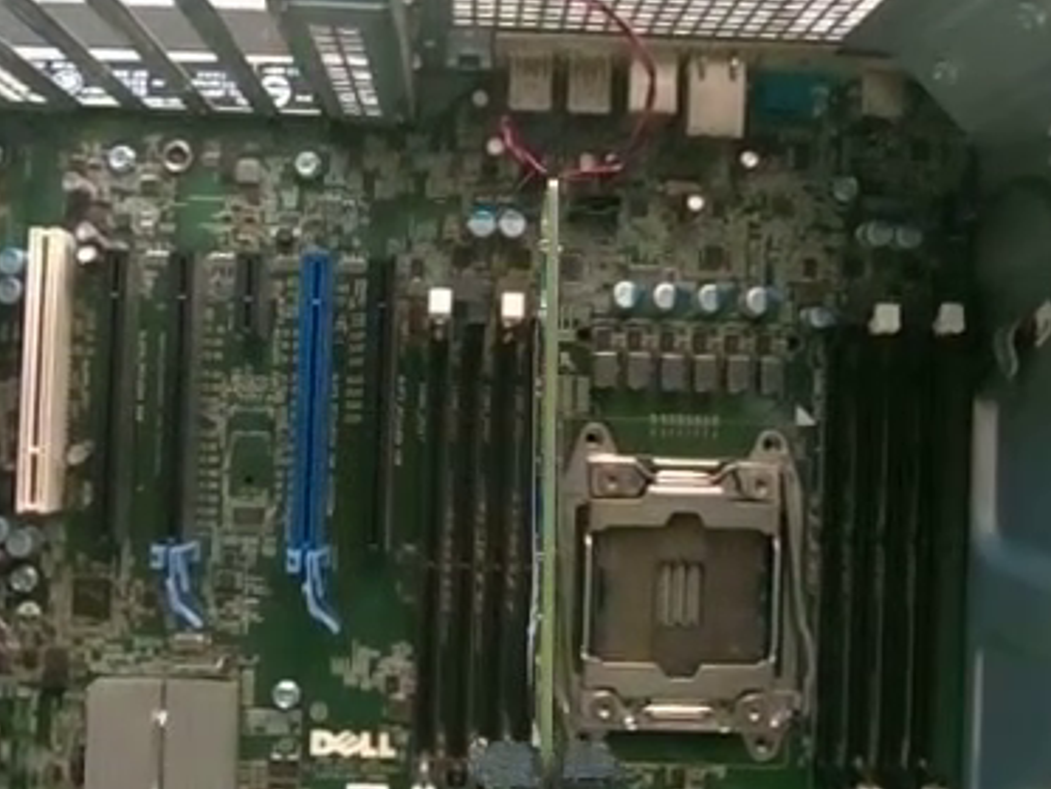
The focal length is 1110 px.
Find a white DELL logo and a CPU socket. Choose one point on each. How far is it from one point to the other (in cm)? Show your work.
White DELL logo: at (325, 745), depth ≈ 34.2 cm
CPU socket: at (680, 564), depth ≈ 34.4 cm
Offset in the image plane ≈ 12.3 cm
Depth offset = 34.4 − 34.2 = 0.2 cm
Distance = √(offset in the image plane² + depth offset²) = √(12.3² + 0.2²) = 12.3 cm
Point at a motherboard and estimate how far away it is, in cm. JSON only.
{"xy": [407, 449], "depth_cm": 34.6}
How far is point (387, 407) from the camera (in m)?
0.34
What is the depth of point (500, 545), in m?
0.34
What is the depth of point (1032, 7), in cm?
23.8
